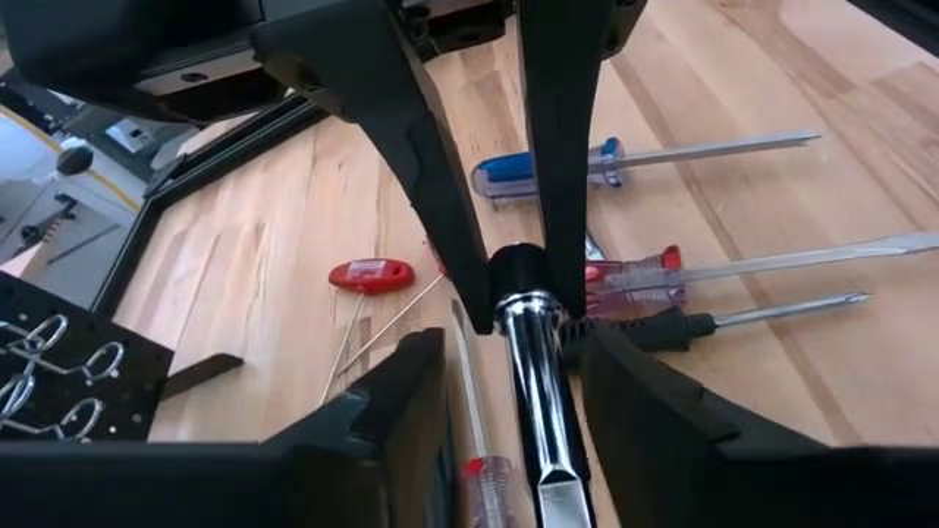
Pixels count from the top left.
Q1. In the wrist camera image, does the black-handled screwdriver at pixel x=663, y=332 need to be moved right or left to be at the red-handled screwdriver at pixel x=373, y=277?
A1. left

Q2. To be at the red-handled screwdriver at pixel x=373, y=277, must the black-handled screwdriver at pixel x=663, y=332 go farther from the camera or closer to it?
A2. farther

